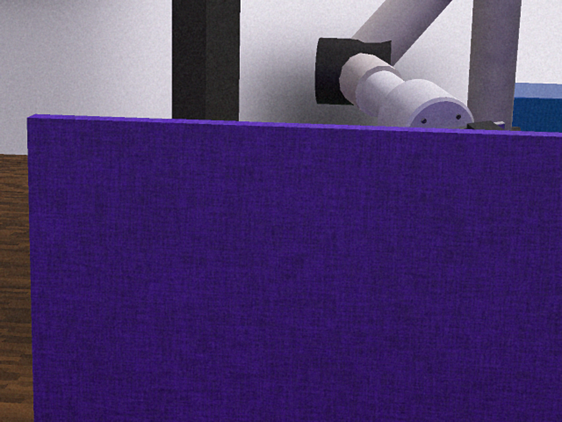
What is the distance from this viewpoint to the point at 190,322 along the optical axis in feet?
2.952

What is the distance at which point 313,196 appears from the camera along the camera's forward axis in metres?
0.870

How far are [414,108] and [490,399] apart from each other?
0.312m

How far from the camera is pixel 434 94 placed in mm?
1105

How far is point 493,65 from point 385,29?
185 millimetres

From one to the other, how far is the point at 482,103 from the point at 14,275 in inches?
108.51

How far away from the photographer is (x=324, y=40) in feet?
4.200

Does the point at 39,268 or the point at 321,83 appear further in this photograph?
the point at 321,83

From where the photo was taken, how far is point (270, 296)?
889 millimetres

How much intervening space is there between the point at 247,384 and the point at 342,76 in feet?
1.471

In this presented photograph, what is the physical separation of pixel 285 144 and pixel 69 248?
178 mm

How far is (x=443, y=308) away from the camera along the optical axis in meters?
0.877

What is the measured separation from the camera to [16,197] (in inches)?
202.53

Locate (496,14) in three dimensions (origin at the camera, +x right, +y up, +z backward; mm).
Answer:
(240, 219, -1366)

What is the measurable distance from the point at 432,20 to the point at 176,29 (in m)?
1.339

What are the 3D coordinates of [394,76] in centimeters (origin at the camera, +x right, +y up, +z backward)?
(11.2, 13.2, -120.4)

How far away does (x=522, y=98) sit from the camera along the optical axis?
445.8 centimetres

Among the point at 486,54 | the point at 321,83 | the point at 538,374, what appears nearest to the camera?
the point at 538,374

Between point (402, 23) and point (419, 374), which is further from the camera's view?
point (402, 23)

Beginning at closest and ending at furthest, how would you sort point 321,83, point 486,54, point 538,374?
point 538,374 → point 321,83 → point 486,54

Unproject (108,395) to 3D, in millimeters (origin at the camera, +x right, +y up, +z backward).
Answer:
(-129, -138, -919)

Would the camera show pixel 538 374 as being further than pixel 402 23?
No

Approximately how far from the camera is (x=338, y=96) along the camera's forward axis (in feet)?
4.183
